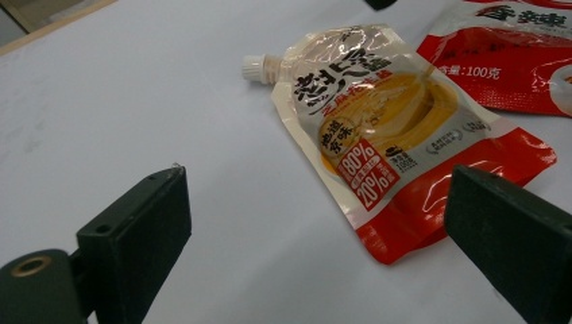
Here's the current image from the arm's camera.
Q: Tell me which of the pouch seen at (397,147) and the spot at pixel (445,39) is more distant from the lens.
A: The spot at pixel (445,39)
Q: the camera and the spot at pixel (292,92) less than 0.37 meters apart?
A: Yes
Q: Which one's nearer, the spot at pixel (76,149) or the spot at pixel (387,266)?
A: The spot at pixel (387,266)
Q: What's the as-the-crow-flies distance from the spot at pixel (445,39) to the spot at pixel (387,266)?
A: 0.15 meters
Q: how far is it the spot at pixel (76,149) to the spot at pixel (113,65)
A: 0.10 meters
